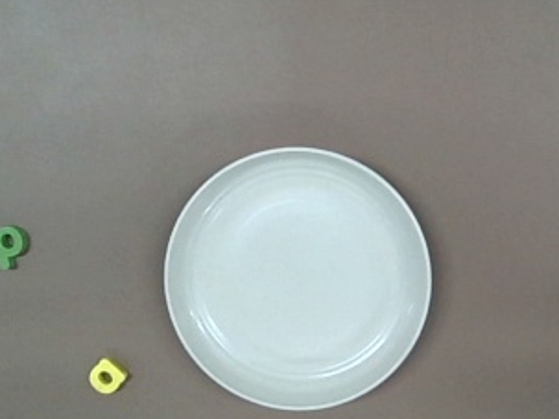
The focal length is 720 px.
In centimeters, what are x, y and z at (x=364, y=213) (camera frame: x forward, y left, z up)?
(53.7, -6.5, -0.3)

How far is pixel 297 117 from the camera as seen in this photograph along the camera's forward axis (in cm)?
54.5

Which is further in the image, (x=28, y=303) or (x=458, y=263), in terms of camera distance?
(x=28, y=303)

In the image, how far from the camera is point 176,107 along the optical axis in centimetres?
55.9

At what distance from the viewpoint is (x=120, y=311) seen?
22.91 inches

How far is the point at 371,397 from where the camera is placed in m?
0.556

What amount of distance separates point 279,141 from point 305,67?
5.9 cm

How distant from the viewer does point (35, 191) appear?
58.3cm

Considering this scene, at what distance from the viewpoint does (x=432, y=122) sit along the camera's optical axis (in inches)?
20.84

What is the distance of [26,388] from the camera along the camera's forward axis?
0.601 m

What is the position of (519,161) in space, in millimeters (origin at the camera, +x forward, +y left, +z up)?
(521, -181, 36)

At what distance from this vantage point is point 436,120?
52.9 centimetres

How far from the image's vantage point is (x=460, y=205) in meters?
0.532

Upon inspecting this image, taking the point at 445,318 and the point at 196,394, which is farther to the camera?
the point at 196,394

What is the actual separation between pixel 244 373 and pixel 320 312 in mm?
75

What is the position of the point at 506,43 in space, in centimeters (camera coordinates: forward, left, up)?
(51.5, -16.9, 12.4)

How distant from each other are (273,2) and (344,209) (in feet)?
0.537

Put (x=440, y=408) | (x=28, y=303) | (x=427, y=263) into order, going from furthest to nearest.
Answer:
(x=28, y=303), (x=440, y=408), (x=427, y=263)

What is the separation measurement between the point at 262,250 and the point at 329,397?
12.4 cm

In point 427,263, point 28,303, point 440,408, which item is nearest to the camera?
point 427,263

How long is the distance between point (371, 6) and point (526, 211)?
19.3cm

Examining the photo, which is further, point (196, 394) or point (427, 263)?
point (196, 394)

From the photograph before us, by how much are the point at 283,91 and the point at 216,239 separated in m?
0.123
